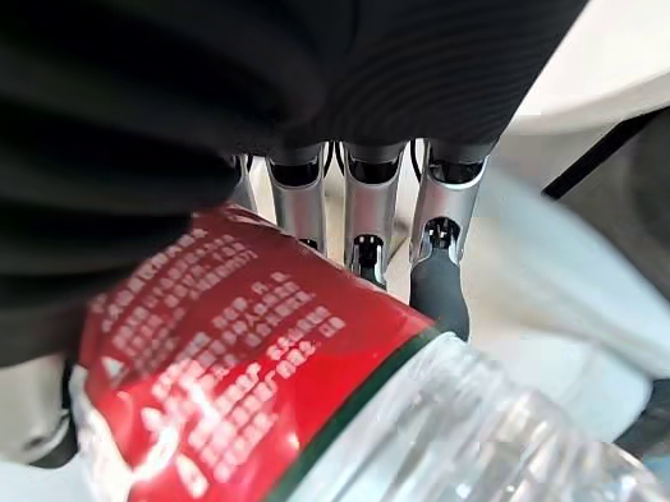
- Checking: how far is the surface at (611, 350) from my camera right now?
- That's 42.8 cm.
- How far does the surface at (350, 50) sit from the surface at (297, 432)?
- Roughly 5.7 cm in a straight line.
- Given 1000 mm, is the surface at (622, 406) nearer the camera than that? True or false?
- true
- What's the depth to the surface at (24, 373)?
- It's about 6.8 cm away.
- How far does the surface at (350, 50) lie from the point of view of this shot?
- 5.4 cm.
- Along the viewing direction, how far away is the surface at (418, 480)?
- Estimated at 5.7 cm.
